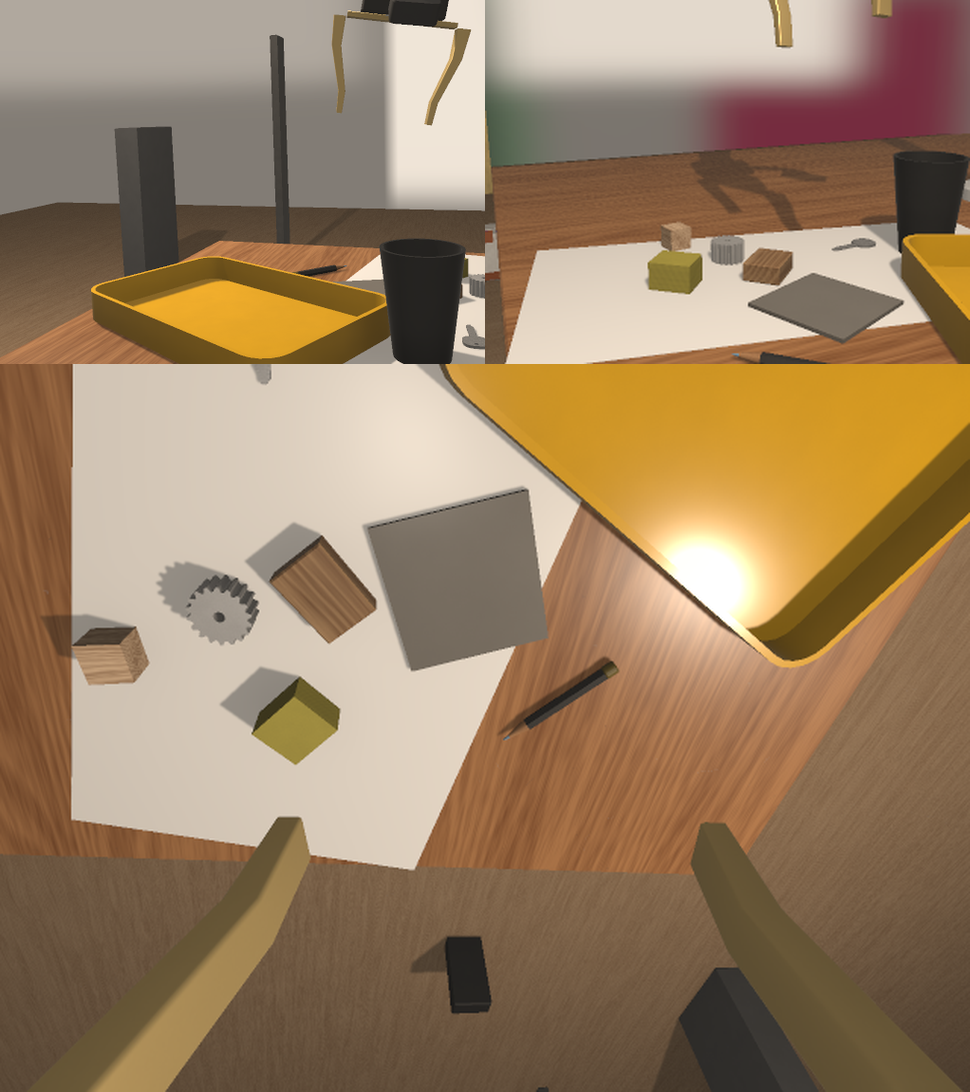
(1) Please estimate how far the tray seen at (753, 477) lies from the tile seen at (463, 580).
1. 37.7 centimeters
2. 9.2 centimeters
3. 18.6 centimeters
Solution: 3. 18.6 centimeters
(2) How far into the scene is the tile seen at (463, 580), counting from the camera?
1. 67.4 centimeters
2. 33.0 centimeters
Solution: 2. 33.0 centimeters
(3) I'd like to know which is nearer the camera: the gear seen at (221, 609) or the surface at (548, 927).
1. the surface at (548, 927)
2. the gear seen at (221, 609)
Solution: 2. the gear seen at (221, 609)
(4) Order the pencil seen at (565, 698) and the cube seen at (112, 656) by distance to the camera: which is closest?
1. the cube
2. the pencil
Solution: 1. the cube
